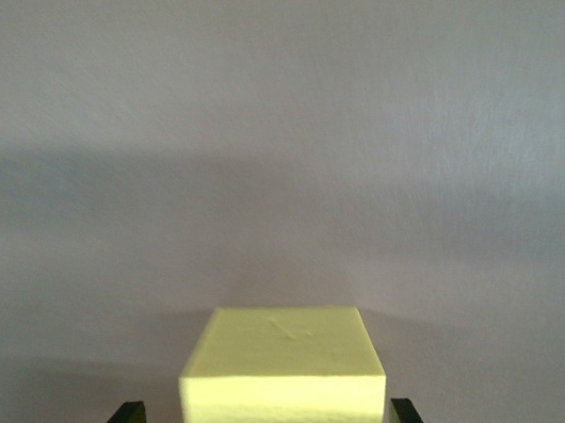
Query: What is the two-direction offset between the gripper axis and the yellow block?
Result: right by 0.7 cm and up by 2.7 cm
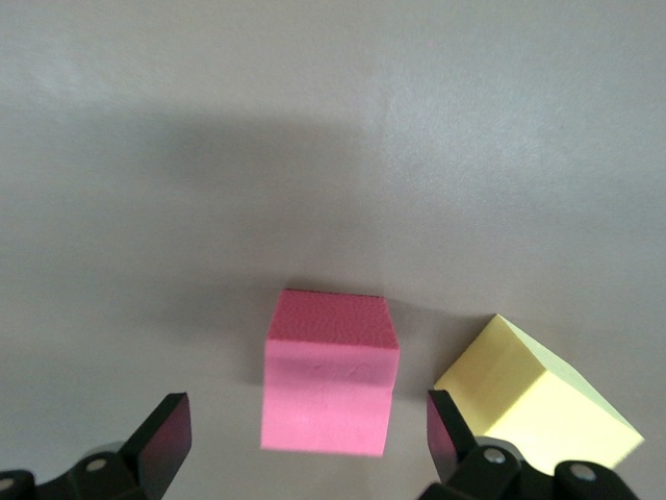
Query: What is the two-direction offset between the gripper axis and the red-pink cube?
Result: right by 0.9 cm and up by 1.1 cm
